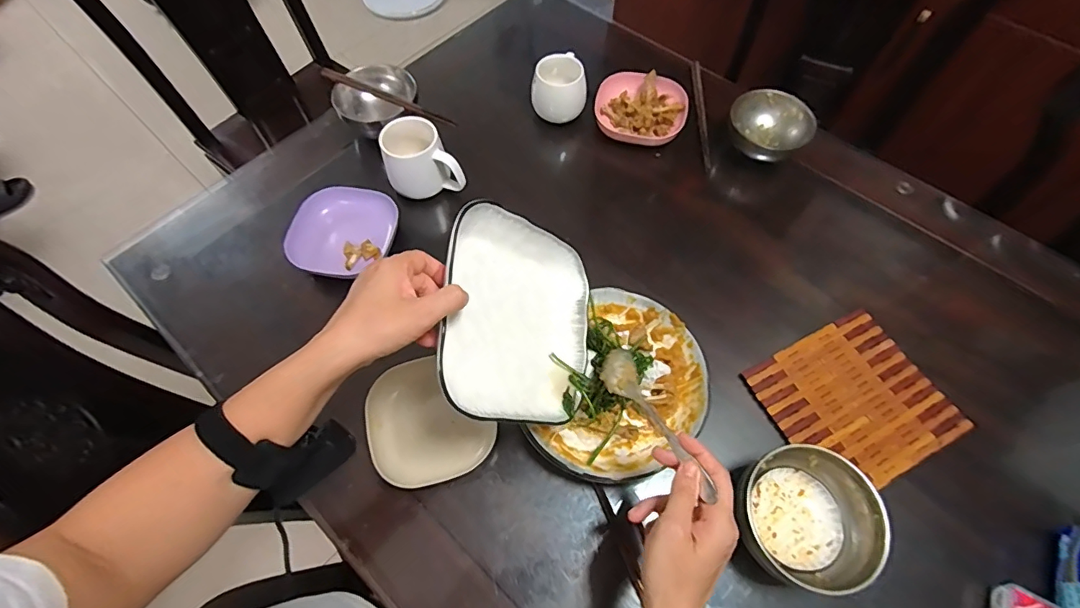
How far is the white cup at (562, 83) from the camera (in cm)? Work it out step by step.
Endpoints: (559, 53), (559, 124)
Physical size ≈ 11.5 cm
Size in pixels = 124 - 53 = 71 px
Focal length ≈ 490 px
Distance = focal length * physical size / size in pixels = 490 * 11.5 / 71 = 79.4 cm
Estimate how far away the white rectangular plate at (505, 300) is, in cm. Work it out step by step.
Endpoints: (489, 200), (489, 420)
Physical size ≈ 22.0 cm
Size in pixels = 420 - 200 = 220 px
Distance = focal length * physical size / size in pixels = 490 * 22.0 / 220 = 49.0 cm
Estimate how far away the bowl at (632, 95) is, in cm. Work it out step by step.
Endpoints: (594, 107), (688, 107)
Physical size ≈ 15.6 cm
Size in pixels = 688 - 594 = 94 px
Distance = focal length * physical size / size in pixels = 490 * 15.6 / 94 = 81.3 cm
